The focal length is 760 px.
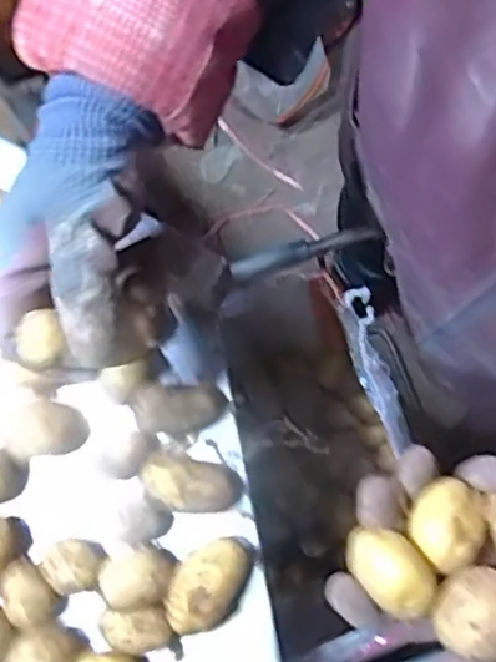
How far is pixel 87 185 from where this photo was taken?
1.063 feet

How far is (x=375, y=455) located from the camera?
2.549ft

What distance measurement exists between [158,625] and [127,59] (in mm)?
297

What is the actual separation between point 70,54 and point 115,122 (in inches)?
1.29

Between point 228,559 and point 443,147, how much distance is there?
0.868 feet

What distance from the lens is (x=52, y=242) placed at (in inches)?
12.68

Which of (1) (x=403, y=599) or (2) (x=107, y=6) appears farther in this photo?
(1) (x=403, y=599)

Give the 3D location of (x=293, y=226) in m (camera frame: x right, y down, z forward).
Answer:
(0.076, -0.174, 1.246)

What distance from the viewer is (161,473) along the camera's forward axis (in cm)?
43.7

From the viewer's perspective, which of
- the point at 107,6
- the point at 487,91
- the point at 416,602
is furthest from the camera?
the point at 416,602

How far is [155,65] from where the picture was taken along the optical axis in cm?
32.5

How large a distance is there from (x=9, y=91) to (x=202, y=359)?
15.73 inches

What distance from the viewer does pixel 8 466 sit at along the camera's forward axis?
0.46m

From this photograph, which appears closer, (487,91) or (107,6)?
(487,91)

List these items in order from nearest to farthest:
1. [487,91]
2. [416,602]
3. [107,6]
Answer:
[487,91]
[107,6]
[416,602]

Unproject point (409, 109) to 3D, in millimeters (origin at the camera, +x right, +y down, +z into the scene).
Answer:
(61, -83, 278)

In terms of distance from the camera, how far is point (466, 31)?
0.22 metres

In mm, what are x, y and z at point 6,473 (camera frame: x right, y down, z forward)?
(-140, 82, 456)

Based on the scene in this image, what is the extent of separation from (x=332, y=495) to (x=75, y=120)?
0.55m

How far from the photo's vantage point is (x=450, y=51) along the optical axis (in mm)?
229

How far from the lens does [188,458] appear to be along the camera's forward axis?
0.46 m

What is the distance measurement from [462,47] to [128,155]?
163mm
